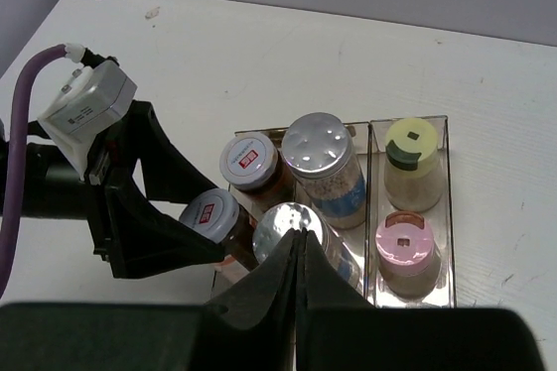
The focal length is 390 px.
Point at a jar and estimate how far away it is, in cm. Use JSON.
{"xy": [319, 152], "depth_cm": 31.2}
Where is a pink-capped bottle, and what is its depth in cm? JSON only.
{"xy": [404, 238], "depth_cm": 31.1}
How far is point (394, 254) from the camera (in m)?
0.308
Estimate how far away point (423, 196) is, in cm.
40.4
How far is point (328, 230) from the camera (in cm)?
29.2
